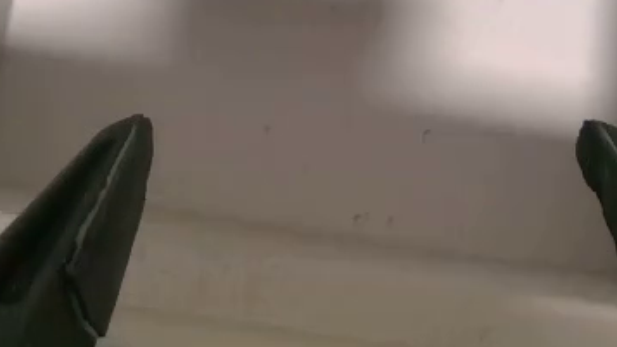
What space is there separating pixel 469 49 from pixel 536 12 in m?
0.040

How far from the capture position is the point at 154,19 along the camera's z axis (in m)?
0.287

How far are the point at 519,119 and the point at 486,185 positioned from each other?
0.126 ft

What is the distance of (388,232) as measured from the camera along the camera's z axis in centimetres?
29.3

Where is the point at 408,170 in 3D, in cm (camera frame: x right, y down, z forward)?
(5.2, -0.2, 29.2)

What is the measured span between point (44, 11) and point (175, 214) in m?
0.122

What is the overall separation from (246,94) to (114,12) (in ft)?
0.256

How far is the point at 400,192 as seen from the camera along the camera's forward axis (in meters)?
0.293

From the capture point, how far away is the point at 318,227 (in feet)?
0.962

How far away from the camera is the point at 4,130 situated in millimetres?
283

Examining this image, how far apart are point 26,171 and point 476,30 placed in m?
0.239

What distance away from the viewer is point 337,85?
0.289 metres

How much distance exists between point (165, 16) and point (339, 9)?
89mm

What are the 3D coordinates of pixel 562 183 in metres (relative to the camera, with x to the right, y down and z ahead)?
(0.133, 0.005, 0.290)

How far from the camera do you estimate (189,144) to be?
11.42 inches

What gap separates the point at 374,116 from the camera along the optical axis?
29.0 centimetres

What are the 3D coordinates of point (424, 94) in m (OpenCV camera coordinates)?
(0.060, -0.041, 0.290)

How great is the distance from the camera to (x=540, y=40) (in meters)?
0.288
